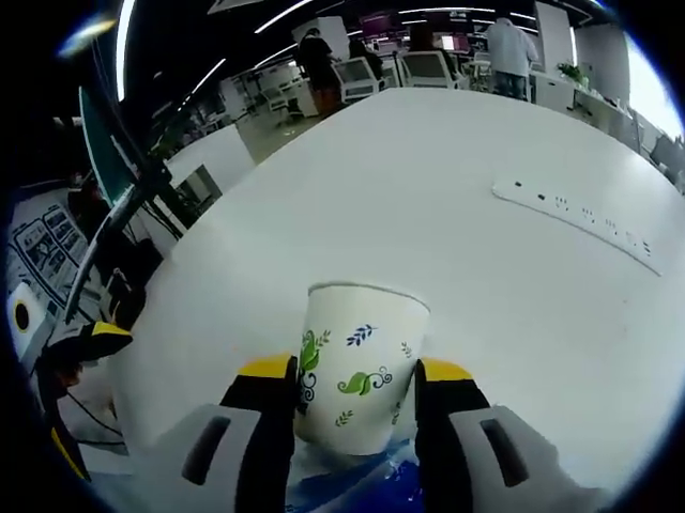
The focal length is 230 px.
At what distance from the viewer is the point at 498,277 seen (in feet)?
0.501

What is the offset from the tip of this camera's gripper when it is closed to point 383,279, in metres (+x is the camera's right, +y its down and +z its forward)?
(0.014, -0.039, 0.054)

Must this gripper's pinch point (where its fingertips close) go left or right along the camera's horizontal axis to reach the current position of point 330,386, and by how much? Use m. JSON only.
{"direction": "left", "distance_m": 0.021}

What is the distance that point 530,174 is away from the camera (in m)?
0.214

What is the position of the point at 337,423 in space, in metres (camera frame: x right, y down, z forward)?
(-0.006, 0.071, 0.079)

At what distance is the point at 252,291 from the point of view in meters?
0.211

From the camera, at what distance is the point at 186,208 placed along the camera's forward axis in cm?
42.4

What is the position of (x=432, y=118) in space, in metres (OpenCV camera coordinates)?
(0.168, -0.297, 0.383)

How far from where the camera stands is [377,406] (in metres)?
0.083

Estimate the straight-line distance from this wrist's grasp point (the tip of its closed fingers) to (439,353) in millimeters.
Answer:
48

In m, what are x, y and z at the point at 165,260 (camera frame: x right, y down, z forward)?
(-0.355, 0.001, 0.320)

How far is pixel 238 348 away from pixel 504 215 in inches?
11.24

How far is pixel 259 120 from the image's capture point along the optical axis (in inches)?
152.34

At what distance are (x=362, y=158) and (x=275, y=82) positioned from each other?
527.4 centimetres

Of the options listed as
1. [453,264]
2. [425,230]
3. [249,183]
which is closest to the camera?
[453,264]

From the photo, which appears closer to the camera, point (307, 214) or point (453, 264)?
point (453, 264)

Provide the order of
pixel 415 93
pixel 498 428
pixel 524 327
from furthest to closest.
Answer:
1. pixel 415 93
2. pixel 524 327
3. pixel 498 428

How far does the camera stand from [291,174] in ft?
1.147

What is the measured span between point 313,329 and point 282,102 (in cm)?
468.6

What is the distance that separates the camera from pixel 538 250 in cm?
15.3

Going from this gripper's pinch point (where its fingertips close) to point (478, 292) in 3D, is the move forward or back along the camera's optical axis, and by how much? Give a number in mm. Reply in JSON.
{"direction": "forward", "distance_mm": 23}

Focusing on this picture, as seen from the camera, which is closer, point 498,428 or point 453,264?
point 498,428

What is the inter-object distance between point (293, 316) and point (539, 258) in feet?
0.730

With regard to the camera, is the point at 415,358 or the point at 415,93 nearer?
the point at 415,358

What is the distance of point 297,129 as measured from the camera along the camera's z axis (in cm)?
305.3

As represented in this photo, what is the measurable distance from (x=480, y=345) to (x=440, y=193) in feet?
0.542

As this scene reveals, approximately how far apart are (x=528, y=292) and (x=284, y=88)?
182.10 inches
